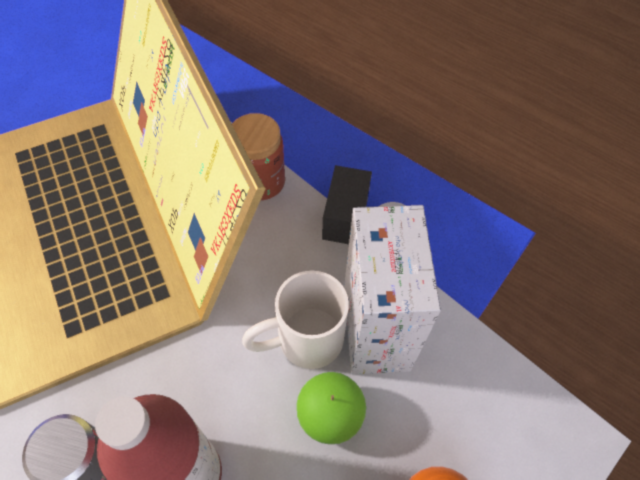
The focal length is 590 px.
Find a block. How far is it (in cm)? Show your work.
Position in the image: (343, 201)
Endpoints: (338, 242), (353, 168)
Size in the image = √((353 − 338)² + (242 − 168)²) = 76 px
True size ≈ 8.6 cm
Distance from the camera = focal length × true size / size in the image = 590 × 8.6 / 76 = 66.8 cm
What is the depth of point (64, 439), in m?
0.441
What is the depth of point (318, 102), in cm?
188.0
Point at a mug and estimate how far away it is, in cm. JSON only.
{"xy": [307, 315], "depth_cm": 63.2}
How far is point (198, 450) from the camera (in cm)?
44.0
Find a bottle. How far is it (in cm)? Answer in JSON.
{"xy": [153, 441], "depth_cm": 38.7}
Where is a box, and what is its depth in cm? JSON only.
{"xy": [389, 288], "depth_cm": 47.5}
